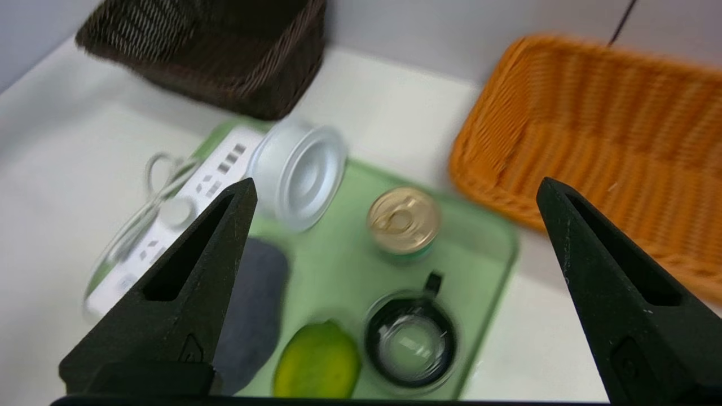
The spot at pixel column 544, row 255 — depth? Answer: 348 mm.
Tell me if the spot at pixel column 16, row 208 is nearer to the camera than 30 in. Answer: Yes.
